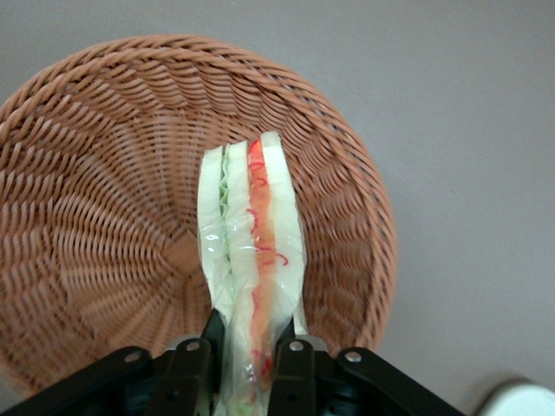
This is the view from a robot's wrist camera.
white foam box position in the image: No white foam box visible
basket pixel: (x=104, y=217)
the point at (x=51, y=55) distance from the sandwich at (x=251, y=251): 234 millimeters
